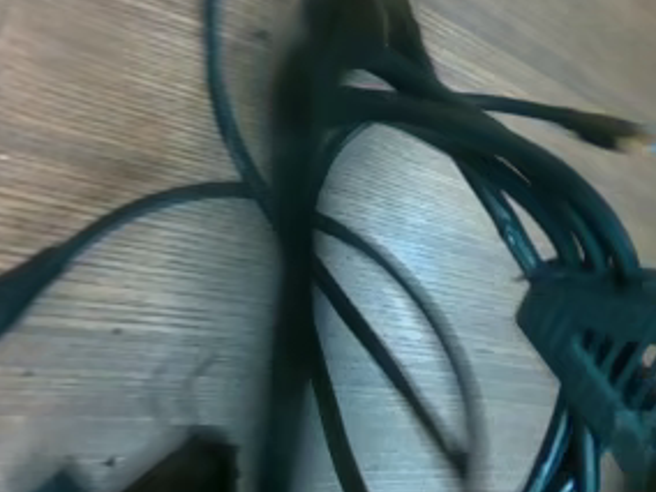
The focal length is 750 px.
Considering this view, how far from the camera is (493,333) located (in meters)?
0.388

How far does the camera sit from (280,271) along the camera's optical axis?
0.304 m

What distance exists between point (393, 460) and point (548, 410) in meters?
0.119

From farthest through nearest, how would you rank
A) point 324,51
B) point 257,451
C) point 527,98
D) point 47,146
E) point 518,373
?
1. point 518,373
2. point 527,98
3. point 257,451
4. point 324,51
5. point 47,146

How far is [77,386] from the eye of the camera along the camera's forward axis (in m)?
0.266

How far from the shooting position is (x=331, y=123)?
0.990 ft

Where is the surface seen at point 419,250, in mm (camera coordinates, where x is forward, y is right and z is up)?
(345, 43, -2)

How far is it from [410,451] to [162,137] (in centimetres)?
19.8

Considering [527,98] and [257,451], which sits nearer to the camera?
[257,451]

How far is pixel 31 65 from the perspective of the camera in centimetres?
23.6

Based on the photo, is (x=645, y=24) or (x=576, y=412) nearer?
(x=576, y=412)

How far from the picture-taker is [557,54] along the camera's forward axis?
37.6 cm

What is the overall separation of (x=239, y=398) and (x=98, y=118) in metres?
0.121

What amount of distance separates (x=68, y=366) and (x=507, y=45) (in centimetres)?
23.8

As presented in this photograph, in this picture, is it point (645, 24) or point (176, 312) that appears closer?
point (176, 312)

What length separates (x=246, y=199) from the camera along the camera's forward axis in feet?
0.945

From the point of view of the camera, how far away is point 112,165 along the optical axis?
0.841 ft

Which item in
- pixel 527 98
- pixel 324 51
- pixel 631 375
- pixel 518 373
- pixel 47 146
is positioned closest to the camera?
pixel 631 375

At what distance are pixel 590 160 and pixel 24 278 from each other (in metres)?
0.298

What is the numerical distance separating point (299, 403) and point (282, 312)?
42 millimetres

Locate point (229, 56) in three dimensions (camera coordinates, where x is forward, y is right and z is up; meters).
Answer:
(0.272, -0.034, 0.068)

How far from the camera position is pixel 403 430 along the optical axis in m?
0.363

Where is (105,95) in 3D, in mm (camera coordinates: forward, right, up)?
(251, -71, 49)
